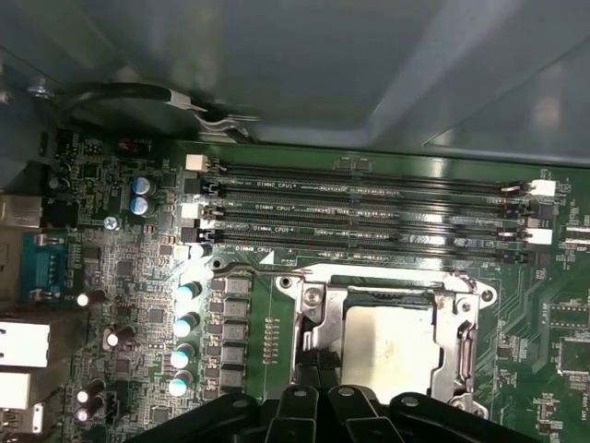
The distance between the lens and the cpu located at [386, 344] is 16 centimetres.
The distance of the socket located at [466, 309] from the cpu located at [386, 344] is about 4 centimetres.
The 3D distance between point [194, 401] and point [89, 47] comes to 15 centimetres.
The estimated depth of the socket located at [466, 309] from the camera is 17 centimetres.
